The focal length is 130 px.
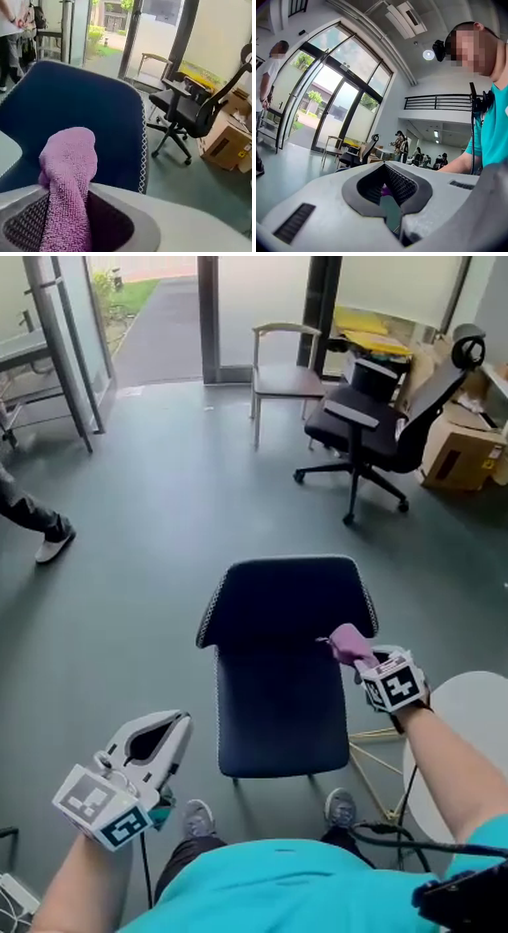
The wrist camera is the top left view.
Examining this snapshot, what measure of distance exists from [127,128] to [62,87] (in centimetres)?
17.8

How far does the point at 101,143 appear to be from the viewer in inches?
11.54

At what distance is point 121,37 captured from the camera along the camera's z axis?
206.8cm

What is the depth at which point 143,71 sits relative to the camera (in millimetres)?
2300

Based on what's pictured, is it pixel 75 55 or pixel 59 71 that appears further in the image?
pixel 75 55

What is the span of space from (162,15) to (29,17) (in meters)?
2.102

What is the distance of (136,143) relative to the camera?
28.5cm

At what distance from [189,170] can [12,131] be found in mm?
1569

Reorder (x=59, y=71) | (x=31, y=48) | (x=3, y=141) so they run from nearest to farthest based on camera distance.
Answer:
(x=59, y=71)
(x=3, y=141)
(x=31, y=48)

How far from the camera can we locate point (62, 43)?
5.071ft

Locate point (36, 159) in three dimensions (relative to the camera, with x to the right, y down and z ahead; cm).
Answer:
(-32.0, 13.2, 40.9)

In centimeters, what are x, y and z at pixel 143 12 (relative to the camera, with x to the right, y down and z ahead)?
(40.5, -167.9, 173.5)

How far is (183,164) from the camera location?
1466mm

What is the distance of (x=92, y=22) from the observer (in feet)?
6.470

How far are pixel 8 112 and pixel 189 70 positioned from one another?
2472 mm

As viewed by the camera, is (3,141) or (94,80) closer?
(94,80)

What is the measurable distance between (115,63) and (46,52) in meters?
1.514

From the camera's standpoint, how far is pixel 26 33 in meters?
1.451

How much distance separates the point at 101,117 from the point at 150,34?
219.7 cm

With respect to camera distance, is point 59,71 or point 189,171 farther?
point 189,171

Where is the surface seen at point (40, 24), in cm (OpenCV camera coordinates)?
(-128.4, -179.1, 158.1)

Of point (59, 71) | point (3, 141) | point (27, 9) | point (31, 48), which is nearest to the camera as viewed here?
point (59, 71)

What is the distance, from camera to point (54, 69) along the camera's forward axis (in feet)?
0.897
